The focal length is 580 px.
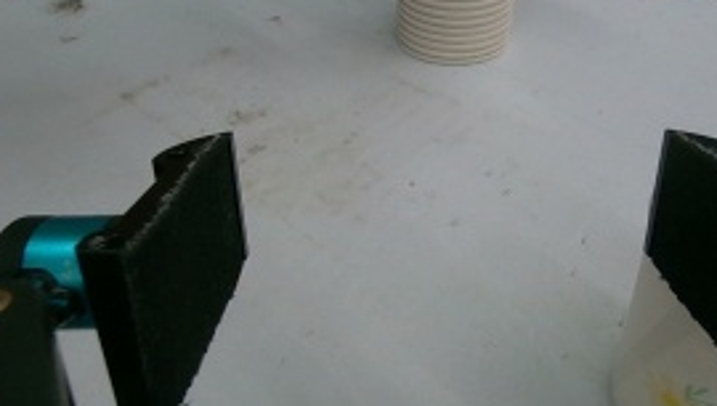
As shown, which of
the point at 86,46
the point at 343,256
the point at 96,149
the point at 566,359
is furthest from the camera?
the point at 86,46

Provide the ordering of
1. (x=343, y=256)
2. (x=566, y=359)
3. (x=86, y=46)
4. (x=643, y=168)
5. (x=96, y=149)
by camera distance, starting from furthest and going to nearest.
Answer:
(x=86, y=46) > (x=96, y=149) > (x=643, y=168) > (x=343, y=256) > (x=566, y=359)

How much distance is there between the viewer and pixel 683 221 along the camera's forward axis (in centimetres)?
9.4

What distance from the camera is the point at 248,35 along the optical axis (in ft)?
1.266

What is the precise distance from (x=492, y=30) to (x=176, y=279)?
11.71 inches

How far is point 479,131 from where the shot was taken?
0.299 m

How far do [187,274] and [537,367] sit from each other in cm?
15.2

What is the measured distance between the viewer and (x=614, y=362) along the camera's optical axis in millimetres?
189

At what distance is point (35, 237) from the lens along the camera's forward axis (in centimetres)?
8.5

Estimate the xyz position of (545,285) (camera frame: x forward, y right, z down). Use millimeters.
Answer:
(226, 75, 33)

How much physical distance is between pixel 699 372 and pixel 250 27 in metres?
0.341

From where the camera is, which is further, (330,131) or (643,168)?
(330,131)

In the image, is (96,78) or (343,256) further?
(96,78)

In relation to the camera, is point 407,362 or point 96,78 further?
point 96,78

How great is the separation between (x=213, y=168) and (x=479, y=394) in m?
0.136

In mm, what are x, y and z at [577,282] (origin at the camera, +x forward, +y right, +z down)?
(226, 88, 32)

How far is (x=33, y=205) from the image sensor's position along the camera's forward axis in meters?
0.277

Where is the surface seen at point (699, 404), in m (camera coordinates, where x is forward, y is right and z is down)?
(0.142, 0.088, 0.052)

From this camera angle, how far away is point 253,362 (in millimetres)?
210

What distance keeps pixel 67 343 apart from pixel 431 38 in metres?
0.243

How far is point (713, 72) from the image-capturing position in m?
0.330

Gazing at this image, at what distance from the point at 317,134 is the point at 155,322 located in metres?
0.233

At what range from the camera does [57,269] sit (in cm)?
8.2
